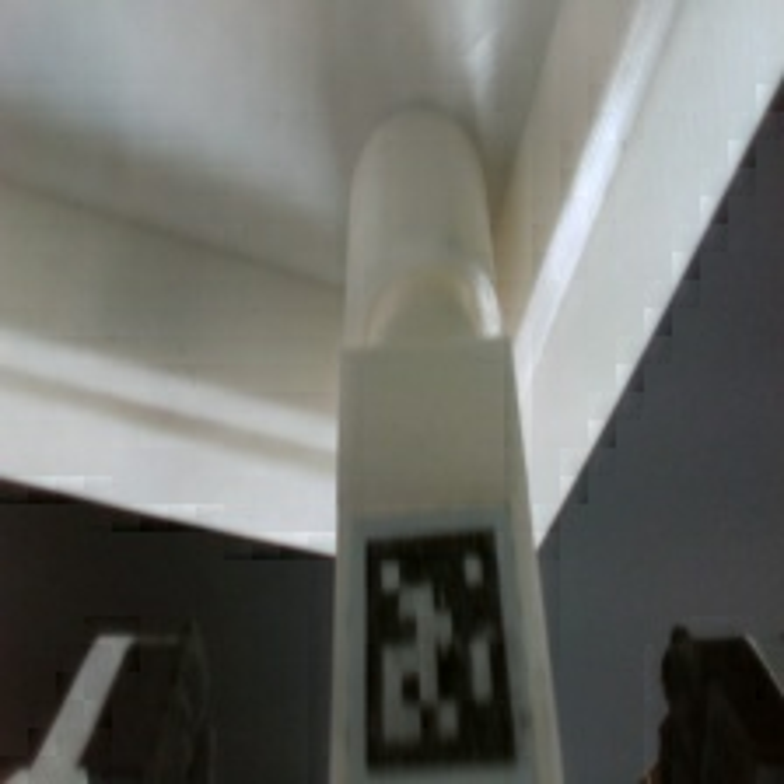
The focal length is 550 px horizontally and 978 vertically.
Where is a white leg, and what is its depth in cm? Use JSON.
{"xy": [428, 386], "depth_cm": 9.6}
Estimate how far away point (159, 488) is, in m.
0.132
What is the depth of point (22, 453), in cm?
12.7
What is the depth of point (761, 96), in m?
0.091
